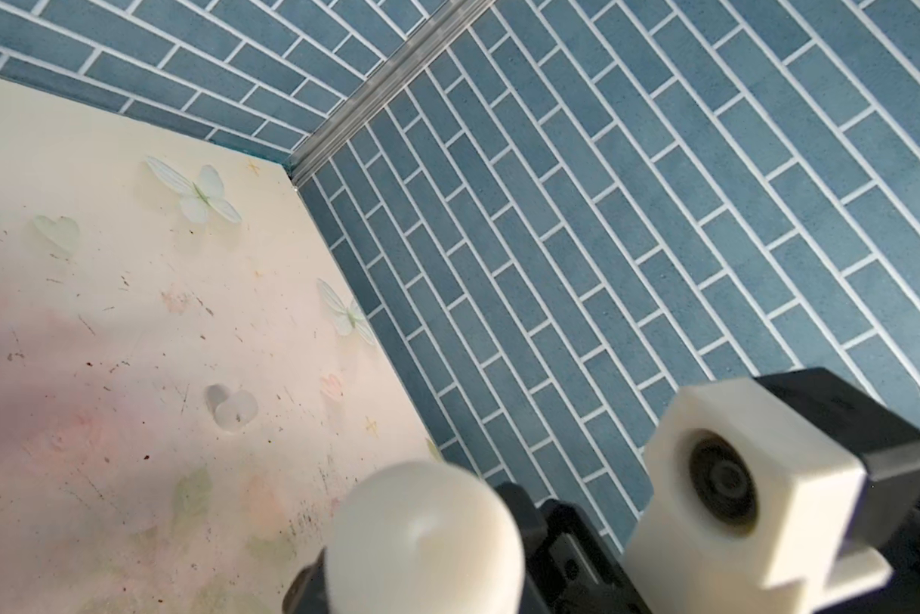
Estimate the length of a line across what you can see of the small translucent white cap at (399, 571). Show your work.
Actual span ≈ 2.4 cm
Edges: (325, 571), (523, 571)
Span in the image = 523 − 325 = 198 px
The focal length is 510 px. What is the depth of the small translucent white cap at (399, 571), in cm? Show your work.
Depth = focal length × actual span ÷ span in the image = 510 × 2.4 ÷ 198 = 6.2 cm
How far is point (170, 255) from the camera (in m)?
0.48
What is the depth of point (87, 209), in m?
0.43
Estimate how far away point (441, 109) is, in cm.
74.8
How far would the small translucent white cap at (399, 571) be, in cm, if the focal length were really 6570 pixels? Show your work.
Depth = focal length × actual span ÷ span in the image = 6570 × 2.4 ÷ 198 = 79.6 cm
